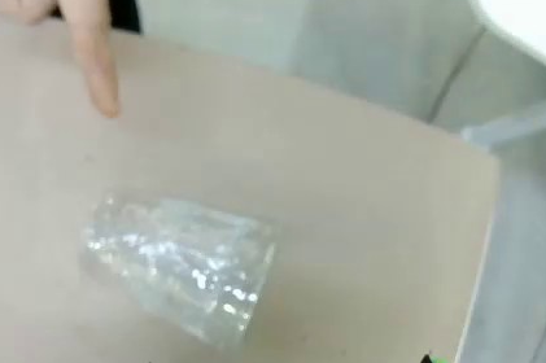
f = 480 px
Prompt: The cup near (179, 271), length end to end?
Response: 5.0 in

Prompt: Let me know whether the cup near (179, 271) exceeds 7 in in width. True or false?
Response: false

